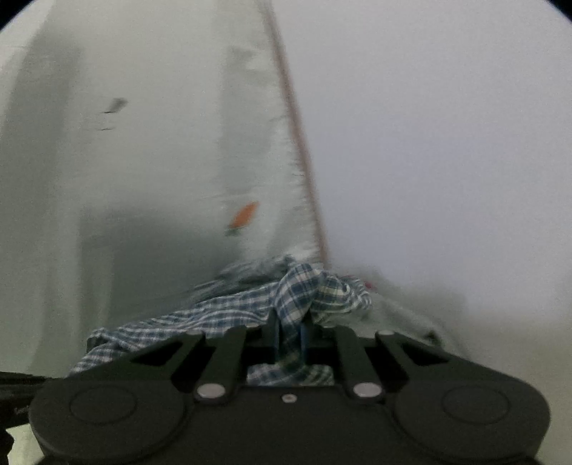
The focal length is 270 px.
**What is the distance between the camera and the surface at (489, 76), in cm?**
Looks like 10.4 cm.

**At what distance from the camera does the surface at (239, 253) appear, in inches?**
Maybe 15.3 in.

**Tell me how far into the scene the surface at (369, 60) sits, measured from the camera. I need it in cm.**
About 19.0 cm.

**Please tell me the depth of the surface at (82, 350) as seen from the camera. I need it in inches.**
12.8 in or so.

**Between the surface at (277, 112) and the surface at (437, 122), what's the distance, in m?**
roughly 0.232 m

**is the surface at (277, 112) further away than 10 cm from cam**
yep

